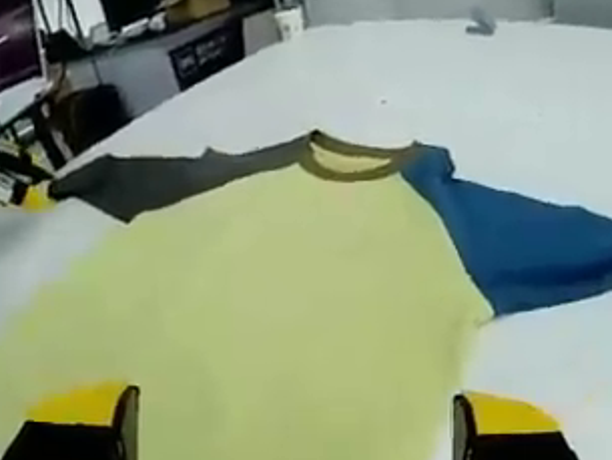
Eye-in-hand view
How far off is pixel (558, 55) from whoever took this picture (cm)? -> Somewhere near 62.0 centimetres.
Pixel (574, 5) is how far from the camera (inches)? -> Estimated at 50.6 inches.
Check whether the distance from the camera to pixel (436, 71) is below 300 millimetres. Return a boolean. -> false
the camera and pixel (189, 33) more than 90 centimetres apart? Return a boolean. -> true
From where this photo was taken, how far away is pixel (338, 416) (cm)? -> It's 22.0 centimetres away.
